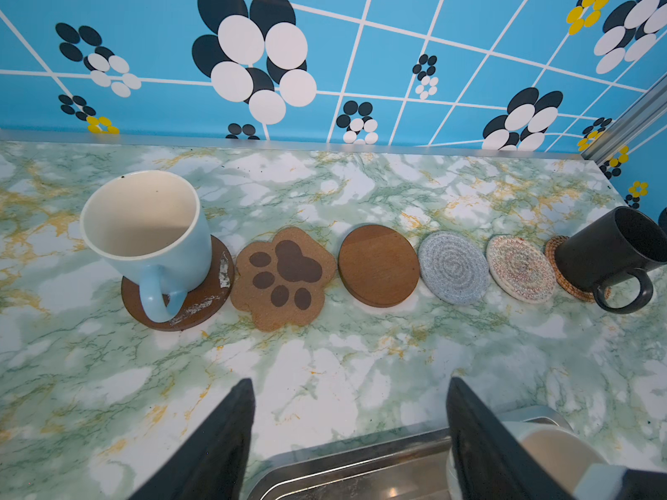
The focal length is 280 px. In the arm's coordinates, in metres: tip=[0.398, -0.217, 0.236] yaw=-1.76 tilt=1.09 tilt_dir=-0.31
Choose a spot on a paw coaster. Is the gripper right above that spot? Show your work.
Paw coaster: pixel (278, 280)
Going straight down, the gripper lands at: (295, 426)
Gap right in the picture: about -0.035 m
Gap up in the picture: about 0.140 m
Picture right, in the arm's axes = (cos(yaw), sin(yaw)) = (cos(-1.76), sin(-1.76)) = (-0.188, -0.982)
Picture up, in the arm's axes = (-sin(yaw), cos(yaw)) = (0.982, -0.188)
Move = gap right * picture right + gap up * picture up = -0.035 * (-0.188, -0.982) + 0.140 * (0.982, -0.188) = (0.144, 0.008) m
Goal = tip + move = (0.398, -0.217) + (0.144, 0.008) = (0.542, -0.209) m
Distance to move = sqrt(0.144^2 + 0.008^2) = 0.144 m
Lined up (within 0.02 m)? 0.144 >= 0.02, so no
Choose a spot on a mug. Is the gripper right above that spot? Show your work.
Mug: pixel (147, 232)
Going straight down, the gripper lands at: (295, 426)
Gap right in the picture: about -0.167 m
Gap up in the picture: about 0.151 m
Picture right, in the arm's axes = (cos(yaw), sin(yaw)) = (cos(-1.76), sin(-1.76)) = (-0.188, -0.982)
Picture up, in the arm's axes = (-sin(yaw), cos(yaw)) = (0.982, -0.188)
Move = gap right * picture right + gap up * picture up = -0.167 * (-0.188, -0.982) + 0.151 * (0.982, -0.188) = (0.180, 0.136) m
Goal = tip + move = (0.398, -0.217) + (0.180, 0.136) = (0.578, -0.081) m
Distance to move = sqrt(0.180^2 + 0.136^2) = 0.226 m
Lined up (within 0.02 m)? 0.226 >= 0.02, so no
